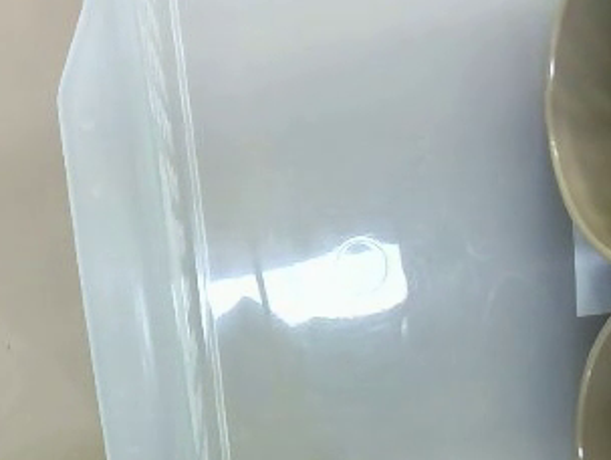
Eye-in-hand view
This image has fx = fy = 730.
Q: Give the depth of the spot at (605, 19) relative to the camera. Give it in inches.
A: 7 in.
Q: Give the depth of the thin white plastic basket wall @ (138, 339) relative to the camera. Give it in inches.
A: 4 in.
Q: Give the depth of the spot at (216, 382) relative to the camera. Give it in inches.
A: 8 in.
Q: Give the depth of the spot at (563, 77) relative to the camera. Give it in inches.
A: 7 in.
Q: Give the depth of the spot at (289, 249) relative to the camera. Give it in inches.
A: 8 in.
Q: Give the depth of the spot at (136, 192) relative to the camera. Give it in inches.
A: 4 in.
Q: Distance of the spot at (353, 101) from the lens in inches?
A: 8 in.
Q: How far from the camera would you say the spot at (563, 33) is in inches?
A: 7 in.
